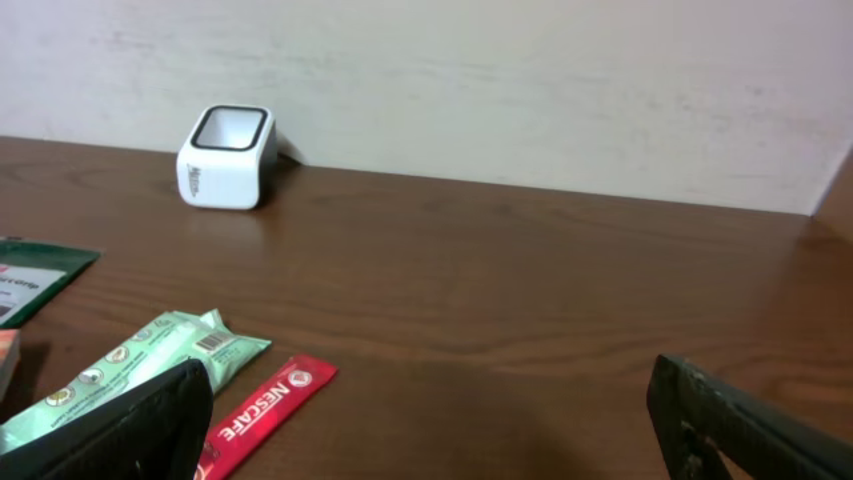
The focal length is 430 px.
sideways move to the red packet located at (x=235, y=438) (cm): 10.8 to the left
the red packet located at (x=235, y=438) along-axis offset from the fingertips (cm): 10.4
TCP vertical move in camera frame for the red packet located at (x=235, y=438): down
